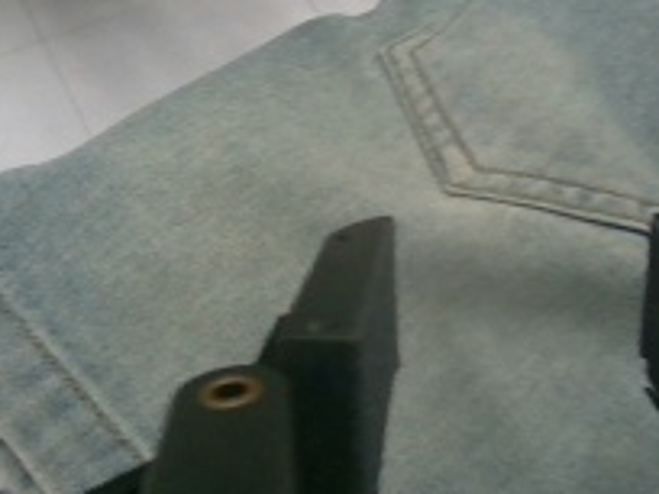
> How far is the spot at pixel (298, 50) away from the spot at pixel (453, 447) in inches? Round it.
Roughly 5 inches.
> Could you estimate how far the spot at pixel (234, 17) is from the camera in inches? Round it.
I'd estimate 11 inches.
> depth from camera for the spot at pixel (298, 50)
Give it in inches. Round it.
It's 8 inches away.
> Which one is closer up, the spot at pixel (369, 234) or the spot at pixel (398, 24)?
The spot at pixel (369, 234), it seems.
> Camera-to-spot at pixel (641, 489) range in inches? Round it.
Maybe 5 inches.
> Has the spot at pixel (256, 285) got more than 13 inches of space between it and the camera? Yes or no?
no
> Can you tell how far the spot at pixel (453, 447) is from the camera in inches? Round it.
That's 6 inches.
